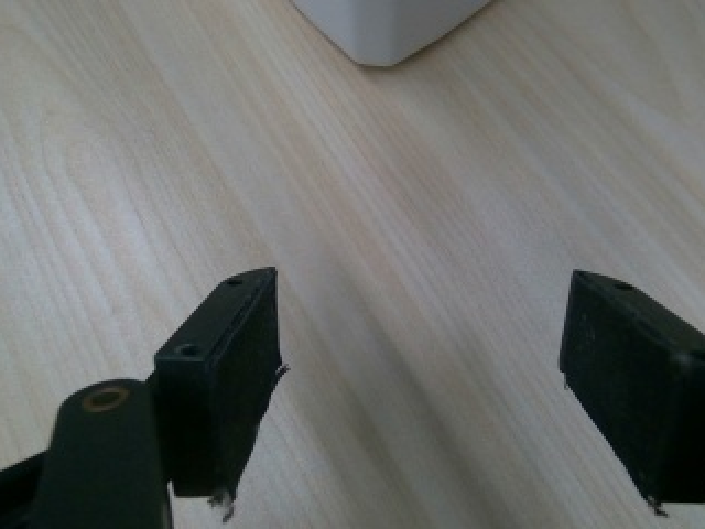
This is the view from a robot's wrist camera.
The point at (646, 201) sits 0.144 metres from the camera.
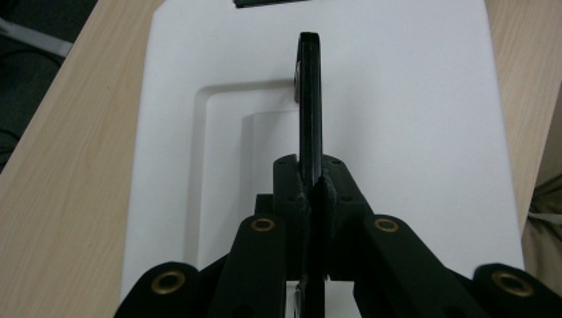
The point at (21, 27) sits 1.353 metres from the camera.
